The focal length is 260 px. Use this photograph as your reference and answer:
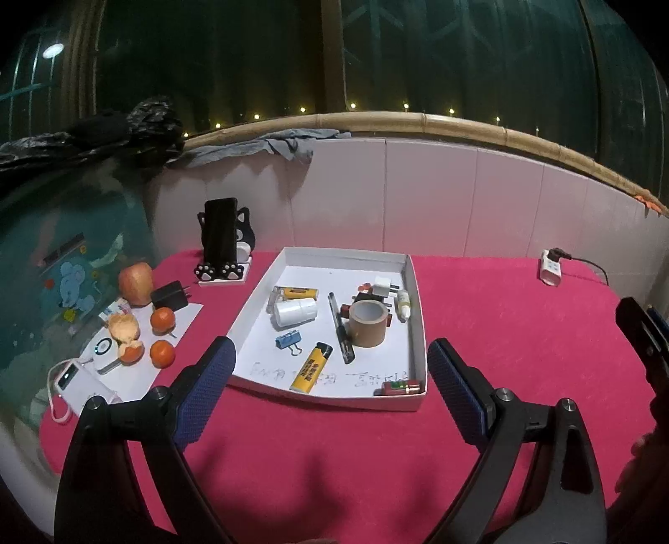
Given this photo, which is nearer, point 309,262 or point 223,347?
point 223,347

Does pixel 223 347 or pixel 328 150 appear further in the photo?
pixel 328 150

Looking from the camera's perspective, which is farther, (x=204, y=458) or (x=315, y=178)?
(x=315, y=178)

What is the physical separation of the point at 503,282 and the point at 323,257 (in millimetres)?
377

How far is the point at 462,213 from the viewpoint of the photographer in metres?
0.488

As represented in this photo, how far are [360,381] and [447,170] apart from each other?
0.418m

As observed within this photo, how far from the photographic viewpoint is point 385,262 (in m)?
0.487

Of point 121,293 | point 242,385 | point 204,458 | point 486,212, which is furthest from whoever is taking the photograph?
point 486,212

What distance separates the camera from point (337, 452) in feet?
0.721

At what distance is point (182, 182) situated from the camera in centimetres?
49.6

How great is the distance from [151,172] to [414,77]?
2.319ft

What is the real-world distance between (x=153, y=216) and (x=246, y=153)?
319 millimetres

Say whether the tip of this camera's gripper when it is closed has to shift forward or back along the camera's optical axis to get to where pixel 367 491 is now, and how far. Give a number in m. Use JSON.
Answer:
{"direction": "forward", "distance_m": 0.049}

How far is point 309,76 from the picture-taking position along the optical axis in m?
0.487

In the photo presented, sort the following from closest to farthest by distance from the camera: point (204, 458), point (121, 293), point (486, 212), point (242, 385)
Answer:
point (204, 458), point (242, 385), point (121, 293), point (486, 212)

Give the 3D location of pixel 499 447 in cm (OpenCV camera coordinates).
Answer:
(4.5, 4.6, 4.6)

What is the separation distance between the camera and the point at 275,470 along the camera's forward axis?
200 millimetres

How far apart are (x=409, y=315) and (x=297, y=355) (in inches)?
6.84

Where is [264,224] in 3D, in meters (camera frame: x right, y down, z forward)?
(-0.143, -0.109, 0.540)

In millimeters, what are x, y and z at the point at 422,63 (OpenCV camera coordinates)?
(242, -558, 484)

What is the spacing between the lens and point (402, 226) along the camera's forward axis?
520 millimetres

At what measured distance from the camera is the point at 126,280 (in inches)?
14.72

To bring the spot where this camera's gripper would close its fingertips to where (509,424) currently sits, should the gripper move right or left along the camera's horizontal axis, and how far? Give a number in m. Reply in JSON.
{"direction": "right", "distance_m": 0.053}

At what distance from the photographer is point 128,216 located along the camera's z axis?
1.415 feet

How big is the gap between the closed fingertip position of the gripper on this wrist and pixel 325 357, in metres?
0.201

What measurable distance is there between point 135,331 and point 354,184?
1.590ft

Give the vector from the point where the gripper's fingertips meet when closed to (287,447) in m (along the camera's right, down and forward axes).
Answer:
(-0.045, 0.146, 0.094)
